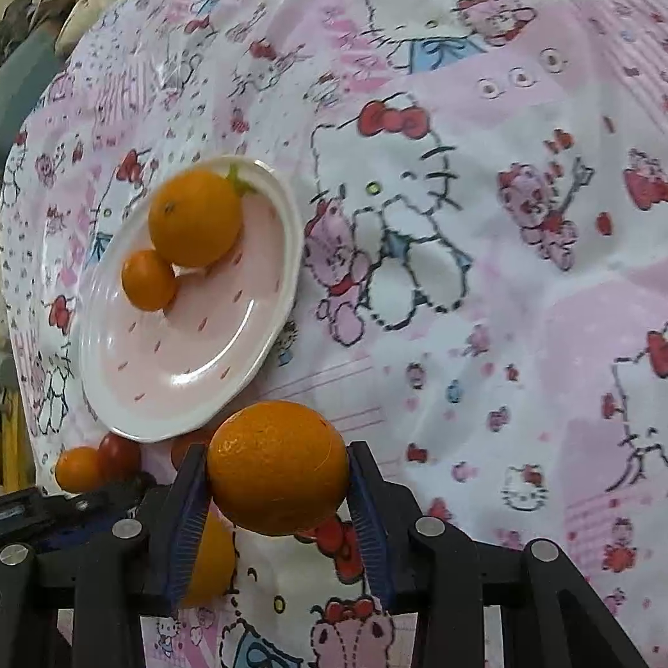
Please say whether the plate @ (157,374) appears left or right of the pink cartoon-print cloth @ (537,145) in the photo. left
Where is the pink cartoon-print cloth @ (537,145) relative to the orange @ (278,460) in the image, left or right? right
Does the orange @ (278,460) have a width below 2 cm? (yes/no) No
In this wrist-camera image, is the plate @ (157,374) farther from the camera than the orange @ (278,460) or closer to it? farther
When the plate @ (157,374) is the comparison point, does the pink cartoon-print cloth @ (537,145) sit closer to the camera or farther from it? closer
The pink cartoon-print cloth @ (537,145) stays where it is. Does the plate @ (157,374) need to move up or down in the image to get there? up
Which direction on screen, down or up, brings the orange @ (278,460) to the pink cartoon-print cloth @ (537,145)? up
